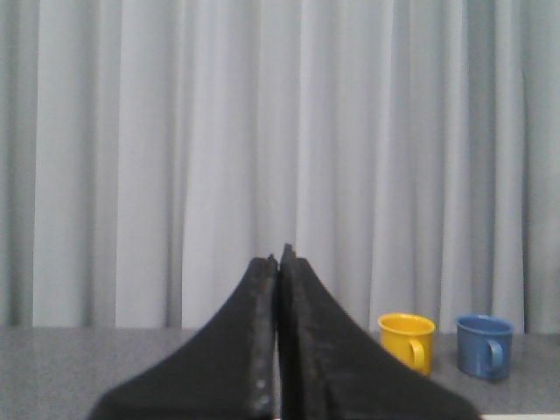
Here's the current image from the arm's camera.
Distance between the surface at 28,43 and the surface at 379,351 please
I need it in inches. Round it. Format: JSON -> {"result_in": 35}
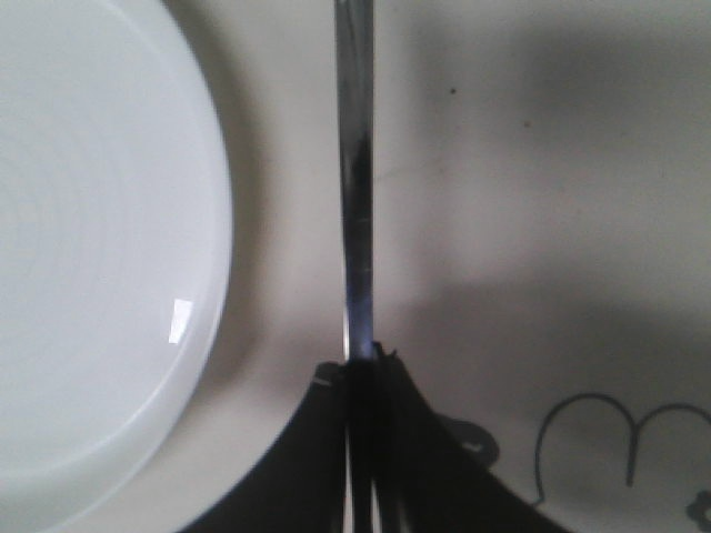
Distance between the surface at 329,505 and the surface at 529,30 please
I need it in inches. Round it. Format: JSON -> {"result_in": 5}
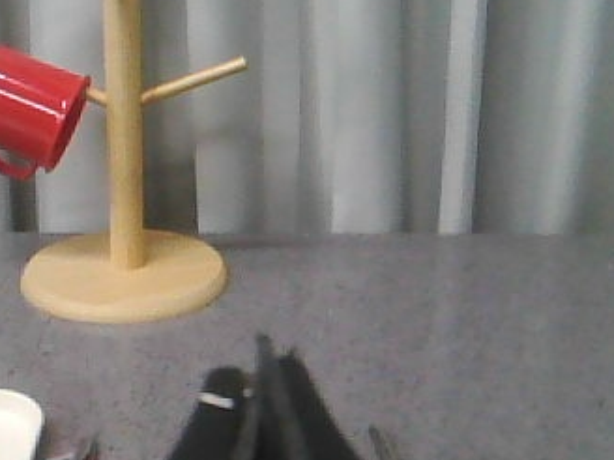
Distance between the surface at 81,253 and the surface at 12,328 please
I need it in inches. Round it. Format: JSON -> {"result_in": 4}
